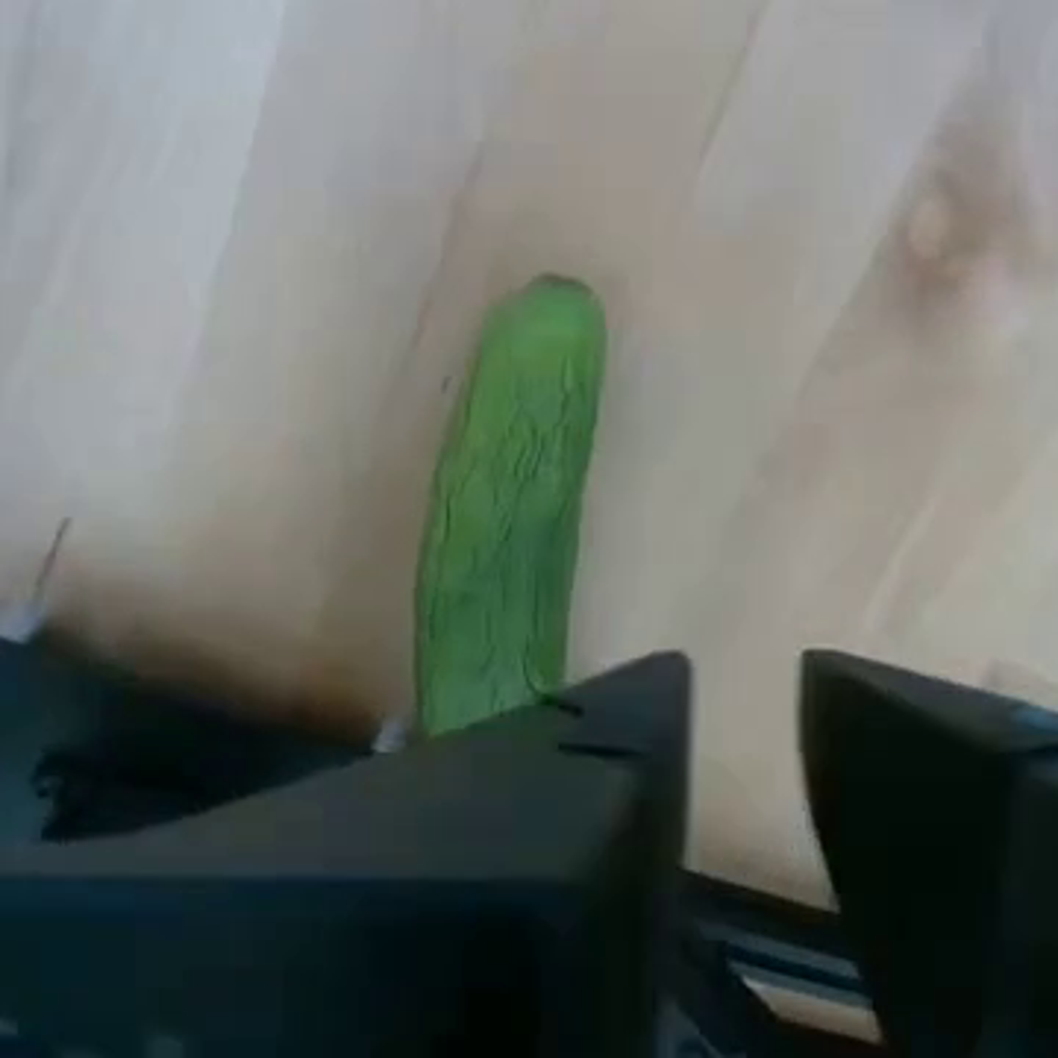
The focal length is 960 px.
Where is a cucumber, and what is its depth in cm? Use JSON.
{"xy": [518, 445], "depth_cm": 21.4}
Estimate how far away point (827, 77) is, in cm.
21.5
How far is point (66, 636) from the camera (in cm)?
25.0
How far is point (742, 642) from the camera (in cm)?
27.5
